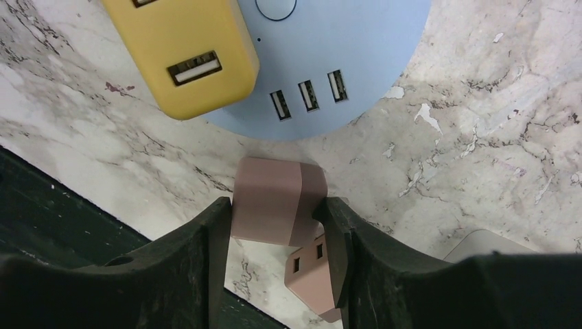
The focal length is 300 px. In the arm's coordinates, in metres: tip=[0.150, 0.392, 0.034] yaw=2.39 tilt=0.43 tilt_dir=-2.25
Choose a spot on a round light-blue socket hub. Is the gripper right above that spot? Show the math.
Round light-blue socket hub: pixel (344, 55)
Going straight down, the gripper lands at: (279, 203)
Offset right in the picture ≈ 0.026 m
Offset up in the picture ≈ 0.071 m
Picture right, in the arm's axes = (cos(yaw), sin(yaw)) = (cos(2.39), sin(2.39)) = (-0.731, 0.683)
Picture up, in the arm's axes = (-sin(yaw), cos(yaw)) = (-0.683, -0.731)
Move = offset right × picture right + offset up × picture up = 0.026 × (-0.731, 0.683) + 0.071 × (-0.683, -0.731) = (-0.067, -0.034) m
Goal = tip + move = (0.150, 0.392) + (-0.067, -0.034) = (0.083, 0.358) m
Length of the move = √((-0.067)² + (-0.034)²) = 0.075 m
Lined up (within 0.02 m)? 0.075 ≥ 0.02, so no
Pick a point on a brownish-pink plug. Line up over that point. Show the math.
Brownish-pink plug: pixel (273, 199)
Going straight down, the gripper lands at: (279, 203)
Offset right in the picture ≈ -0.002 m
Offset up in the picture ≈ 0.005 m
Picture right, in the arm's axes = (cos(yaw), sin(yaw)) = (cos(2.39), sin(2.39)) = (-0.731, 0.683)
Picture up, in the arm's axes = (-sin(yaw), cos(yaw)) = (-0.683, -0.731)
Move = offset right × picture right + offset up × picture up = -0.002 × (-0.731, 0.683) + 0.005 × (-0.683, -0.731) = (-0.002, -0.005) m
Goal = tip + move = (0.150, 0.392) + (-0.002, -0.005) = (0.148, 0.387) m
Length of the move = √((-0.002)² + (-0.005)²) = 0.005 m
Lined up to begin with (within 0.02 m)? 0.005 < 0.02, so yes
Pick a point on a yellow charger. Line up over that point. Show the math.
Yellow charger: pixel (185, 57)
Going straight down, the gripper lands at: (279, 203)
Offset right in the picture ≈ -0.017 m
Offset up in the picture ≈ 0.075 m
Picture right, in the arm's axes = (cos(yaw), sin(yaw)) = (cos(2.39), sin(2.39)) = (-0.731, 0.683)
Picture up, in the arm's axes = (-sin(yaw), cos(yaw)) = (-0.683, -0.731)
Move = offset right × picture right + offset up × picture up = -0.017 × (-0.731, 0.683) + 0.075 × (-0.683, -0.731) = (-0.039, -0.066) m
Goal = tip + move = (0.150, 0.392) + (-0.039, -0.066) = (0.111, 0.326) m
Length of the move = √((-0.039)² + (-0.066)²) = 0.077 m
Lined up to begin with (within 0.02 m)? 0.077 ≥ 0.02, so no
